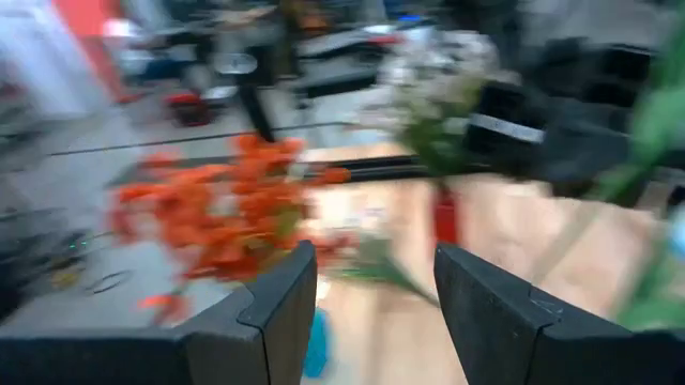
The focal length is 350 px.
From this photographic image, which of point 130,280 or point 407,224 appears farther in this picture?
point 130,280

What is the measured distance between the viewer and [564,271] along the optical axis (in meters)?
0.498

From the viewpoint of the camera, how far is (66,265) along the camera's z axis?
88.82 inches

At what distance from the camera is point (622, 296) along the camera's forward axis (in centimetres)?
44.9

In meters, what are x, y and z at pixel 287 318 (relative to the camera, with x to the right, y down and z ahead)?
(-0.012, 0.026, 0.072)

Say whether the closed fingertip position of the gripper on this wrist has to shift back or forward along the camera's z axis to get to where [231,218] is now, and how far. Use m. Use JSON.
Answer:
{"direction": "forward", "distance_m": 0.155}

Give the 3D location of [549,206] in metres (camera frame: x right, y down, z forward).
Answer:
(0.358, 0.020, 0.605)

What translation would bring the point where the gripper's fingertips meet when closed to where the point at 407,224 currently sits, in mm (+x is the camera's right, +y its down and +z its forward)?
(106, 34, 545)

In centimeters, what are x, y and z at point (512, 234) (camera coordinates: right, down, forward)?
(27.8, 6.5, 57.6)

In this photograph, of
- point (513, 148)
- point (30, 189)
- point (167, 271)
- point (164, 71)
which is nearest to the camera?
point (513, 148)

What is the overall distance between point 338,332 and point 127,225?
1.067 feet

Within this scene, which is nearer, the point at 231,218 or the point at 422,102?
the point at 231,218

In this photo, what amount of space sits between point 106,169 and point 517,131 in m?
4.028

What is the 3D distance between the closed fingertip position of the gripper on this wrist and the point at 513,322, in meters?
0.050

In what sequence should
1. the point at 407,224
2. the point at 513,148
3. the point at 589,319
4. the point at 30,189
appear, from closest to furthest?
1. the point at 589,319
2. the point at 513,148
3. the point at 407,224
4. the point at 30,189

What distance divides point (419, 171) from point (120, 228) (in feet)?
1.944

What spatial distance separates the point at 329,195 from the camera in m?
0.786

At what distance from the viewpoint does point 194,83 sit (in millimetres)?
3924

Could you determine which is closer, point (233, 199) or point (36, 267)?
point (233, 199)

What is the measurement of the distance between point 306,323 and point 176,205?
0.212 meters

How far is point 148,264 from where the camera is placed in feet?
6.863

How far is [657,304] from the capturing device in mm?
428

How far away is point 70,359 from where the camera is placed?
3.6 cm

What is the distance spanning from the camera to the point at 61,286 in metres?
2.103

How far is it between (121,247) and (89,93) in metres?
3.726

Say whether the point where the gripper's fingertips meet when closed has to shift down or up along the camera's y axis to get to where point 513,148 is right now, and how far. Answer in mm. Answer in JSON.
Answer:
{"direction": "up", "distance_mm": 54}

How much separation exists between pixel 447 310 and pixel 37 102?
628.5cm
